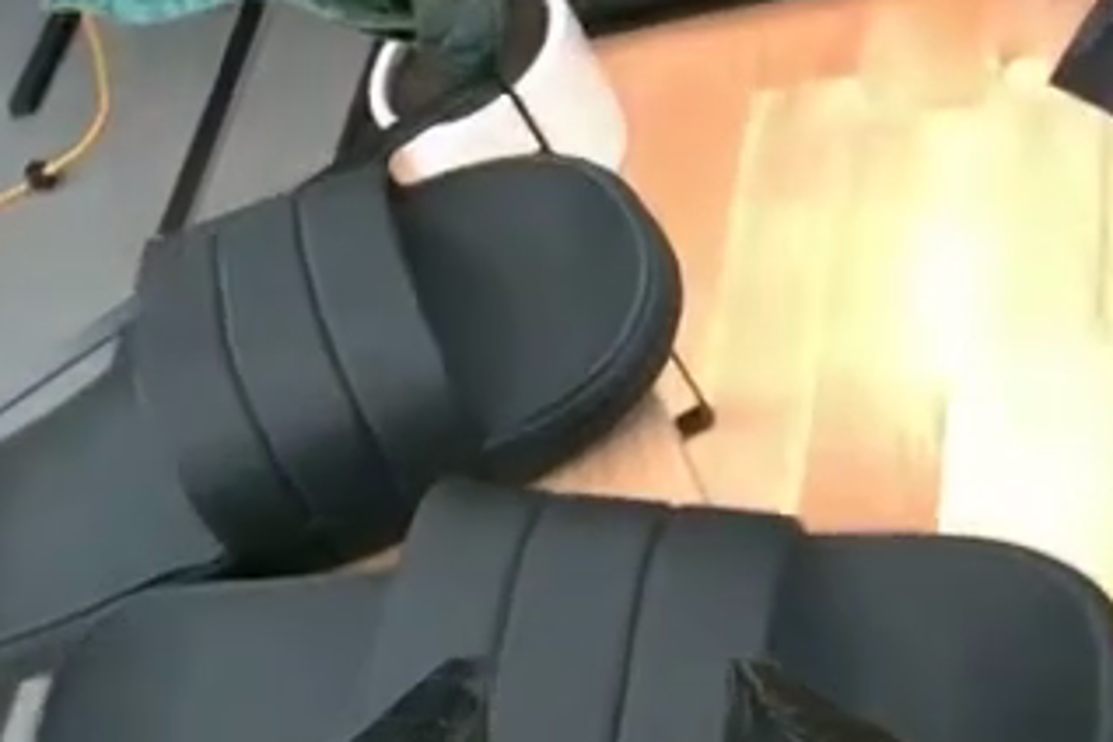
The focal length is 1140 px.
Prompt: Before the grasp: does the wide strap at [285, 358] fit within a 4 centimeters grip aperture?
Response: No.

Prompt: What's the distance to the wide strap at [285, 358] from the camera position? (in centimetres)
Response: 24.1 centimeters.

